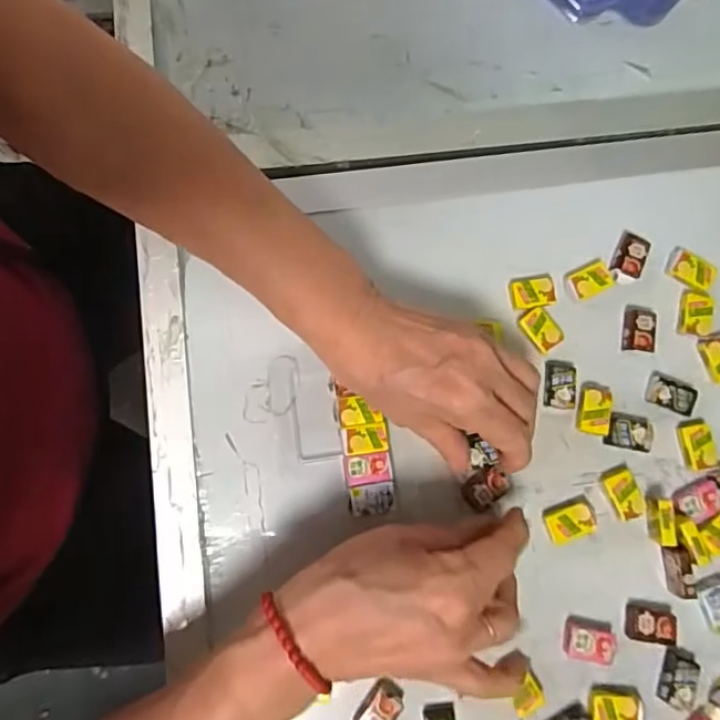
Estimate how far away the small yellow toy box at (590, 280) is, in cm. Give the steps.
Endpoints: (569, 290), (609, 268)
Physical size ≈ 2.8 cm
Size in pixels = sqrt((609 - 569)^2 + (290 - 268)^2) = 46 px
Focal length ≈ 620 px
Depth = focal length * physical size / size in pixels = 620 * 2.8 / 46 = 37.7 cm
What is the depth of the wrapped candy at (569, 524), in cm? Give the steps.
Endpoints: (545, 529), (594, 511)
Physical size ≈ 3.0 cm
Size in pixels = sqrt((594 - 545)^2 + (529 - 511)^2) = 52 px
Depth = focal length * physical size / size in pixels = 620 * 3.0 / 52 = 35.8 cm
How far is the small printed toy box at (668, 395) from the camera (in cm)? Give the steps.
Endpoints: (647, 384), (696, 404)
Physical size ≈ 3.1 cm
Size in pixels = sqrt((696 - 647)^2 + (404 - 384)^2) = 53 px
Depth = focal length * physical size / size in pixels = 620 * 3.1 / 53 = 36.3 cm
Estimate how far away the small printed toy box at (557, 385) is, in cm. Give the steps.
Endpoints: (561, 360), (558, 411)
Physical size ≈ 3.0 cm
Size in pixels = sqrt((561 - 558)^2 + (411 - 360)^2) = 51 px
Depth = focal length * physical size / size in pixels = 620 * 3.0 / 51 = 36.5 cm
